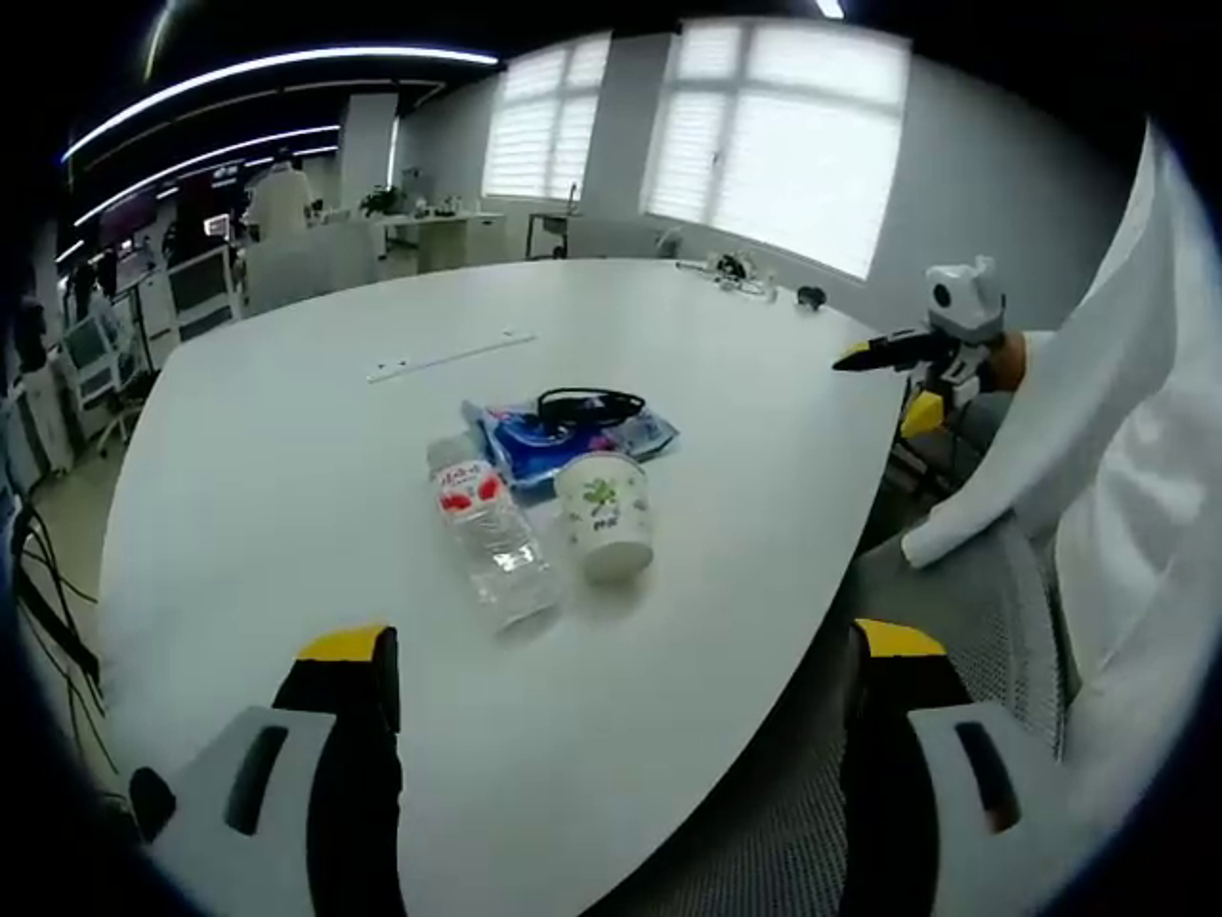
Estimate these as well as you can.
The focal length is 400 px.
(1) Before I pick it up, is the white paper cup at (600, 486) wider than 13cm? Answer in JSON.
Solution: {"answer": false}
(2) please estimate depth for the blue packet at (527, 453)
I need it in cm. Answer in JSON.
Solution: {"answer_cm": 36.2}
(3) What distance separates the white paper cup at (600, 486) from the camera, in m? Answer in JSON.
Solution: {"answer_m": 0.293}
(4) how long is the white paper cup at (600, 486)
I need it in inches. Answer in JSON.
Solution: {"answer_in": 3.8}
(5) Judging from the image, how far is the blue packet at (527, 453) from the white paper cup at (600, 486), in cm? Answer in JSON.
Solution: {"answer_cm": 10.1}
